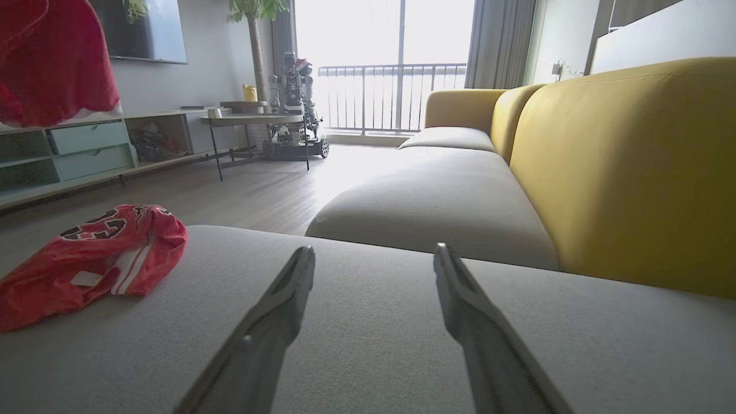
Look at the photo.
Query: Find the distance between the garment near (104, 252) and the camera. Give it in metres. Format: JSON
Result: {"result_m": 0.38}
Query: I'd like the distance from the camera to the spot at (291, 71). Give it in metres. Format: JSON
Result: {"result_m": 2.70}
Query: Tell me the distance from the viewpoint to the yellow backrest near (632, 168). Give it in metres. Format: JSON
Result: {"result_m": 0.44}
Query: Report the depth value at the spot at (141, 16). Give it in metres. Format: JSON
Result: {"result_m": 2.11}
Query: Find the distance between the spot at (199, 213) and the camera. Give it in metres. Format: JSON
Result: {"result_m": 1.67}
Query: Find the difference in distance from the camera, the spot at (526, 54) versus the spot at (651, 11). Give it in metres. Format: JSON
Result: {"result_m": 1.66}
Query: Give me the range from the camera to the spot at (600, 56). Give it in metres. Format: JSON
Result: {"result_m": 1.29}
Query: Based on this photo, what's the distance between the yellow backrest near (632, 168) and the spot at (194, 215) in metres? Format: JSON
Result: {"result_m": 1.83}
